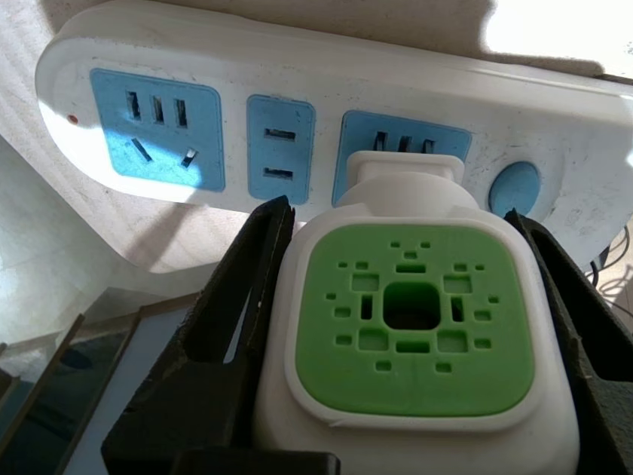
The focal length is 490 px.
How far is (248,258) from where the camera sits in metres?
0.106

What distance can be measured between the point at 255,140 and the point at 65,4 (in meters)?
0.076

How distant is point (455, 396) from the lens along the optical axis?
70mm

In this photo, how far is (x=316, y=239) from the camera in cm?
9.2

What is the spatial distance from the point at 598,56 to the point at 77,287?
1764 mm

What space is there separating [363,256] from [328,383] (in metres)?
0.025

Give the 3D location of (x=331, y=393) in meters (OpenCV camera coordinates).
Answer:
(0.002, 0.023, 0.072)

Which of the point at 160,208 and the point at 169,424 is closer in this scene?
the point at 169,424

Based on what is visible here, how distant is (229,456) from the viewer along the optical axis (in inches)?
2.41

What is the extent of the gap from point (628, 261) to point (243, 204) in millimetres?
1272

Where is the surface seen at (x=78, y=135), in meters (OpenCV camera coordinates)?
(-0.076, -0.033, 0.161)

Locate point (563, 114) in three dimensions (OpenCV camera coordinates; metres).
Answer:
(0.069, -0.034, 0.130)

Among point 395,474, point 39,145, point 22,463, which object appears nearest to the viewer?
point 395,474

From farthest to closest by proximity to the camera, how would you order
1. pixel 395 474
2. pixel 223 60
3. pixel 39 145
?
1. pixel 39 145
2. pixel 223 60
3. pixel 395 474

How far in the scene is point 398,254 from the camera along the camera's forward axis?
0.088 meters

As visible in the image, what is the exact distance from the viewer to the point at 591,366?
2.99 inches

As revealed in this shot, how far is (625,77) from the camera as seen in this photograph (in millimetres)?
142

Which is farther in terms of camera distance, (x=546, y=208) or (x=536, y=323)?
(x=546, y=208)

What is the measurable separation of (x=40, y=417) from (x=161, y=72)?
1.741 meters

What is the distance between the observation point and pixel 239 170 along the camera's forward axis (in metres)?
0.158

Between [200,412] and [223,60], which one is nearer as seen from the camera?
[200,412]

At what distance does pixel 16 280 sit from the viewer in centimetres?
167.7

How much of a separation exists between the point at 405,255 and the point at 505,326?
0.85 inches
